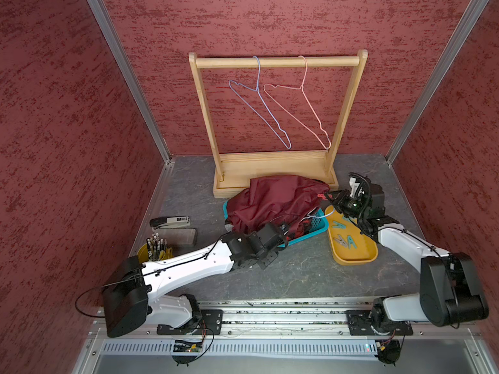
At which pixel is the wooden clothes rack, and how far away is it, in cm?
(230, 170), 117.9 cm
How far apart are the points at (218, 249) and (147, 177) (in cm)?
72.9
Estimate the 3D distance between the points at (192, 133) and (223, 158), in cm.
19.3
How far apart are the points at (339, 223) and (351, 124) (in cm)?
47.1
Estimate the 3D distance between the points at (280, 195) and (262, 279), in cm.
31.2
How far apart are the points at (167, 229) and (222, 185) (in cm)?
30.9
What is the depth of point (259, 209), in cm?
82.7
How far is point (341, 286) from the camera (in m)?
0.833
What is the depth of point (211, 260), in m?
0.501
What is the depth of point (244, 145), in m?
1.202
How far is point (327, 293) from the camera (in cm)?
81.6
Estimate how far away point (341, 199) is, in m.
0.782
